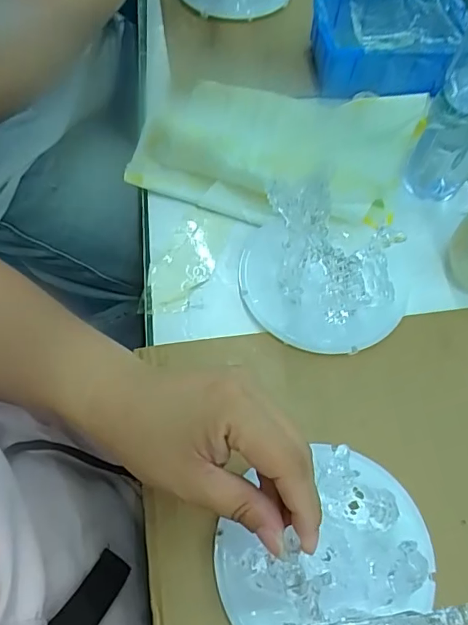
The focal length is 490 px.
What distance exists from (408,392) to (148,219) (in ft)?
0.816

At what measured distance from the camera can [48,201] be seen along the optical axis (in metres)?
0.578

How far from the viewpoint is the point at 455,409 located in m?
0.346

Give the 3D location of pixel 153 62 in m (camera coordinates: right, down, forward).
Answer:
(-0.089, -0.276, 0.559)

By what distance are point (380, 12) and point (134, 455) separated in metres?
0.481

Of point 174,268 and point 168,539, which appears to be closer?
point 168,539

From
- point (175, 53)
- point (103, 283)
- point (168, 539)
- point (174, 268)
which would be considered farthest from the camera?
point (103, 283)

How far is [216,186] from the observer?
41.7cm

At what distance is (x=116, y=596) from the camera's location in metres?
0.322

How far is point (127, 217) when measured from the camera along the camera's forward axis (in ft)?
1.898

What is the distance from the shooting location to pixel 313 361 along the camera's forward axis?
357 mm

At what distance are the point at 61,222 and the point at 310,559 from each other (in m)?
0.469

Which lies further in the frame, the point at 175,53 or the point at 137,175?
the point at 175,53

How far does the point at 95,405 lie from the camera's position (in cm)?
24.9

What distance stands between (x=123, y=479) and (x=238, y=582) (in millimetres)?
181

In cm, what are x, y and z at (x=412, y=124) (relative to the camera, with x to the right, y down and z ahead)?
(14.4, -15.1, 40.6)

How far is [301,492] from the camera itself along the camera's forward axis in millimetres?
214

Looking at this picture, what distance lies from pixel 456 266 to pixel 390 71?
0.663ft

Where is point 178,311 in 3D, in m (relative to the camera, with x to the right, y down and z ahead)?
(-0.042, 0.000, 0.378)

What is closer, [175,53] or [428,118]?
[428,118]

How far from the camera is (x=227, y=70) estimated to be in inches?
23.73

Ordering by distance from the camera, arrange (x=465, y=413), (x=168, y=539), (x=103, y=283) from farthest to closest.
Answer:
(x=103, y=283) > (x=465, y=413) > (x=168, y=539)

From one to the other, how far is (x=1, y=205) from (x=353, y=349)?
0.451 m
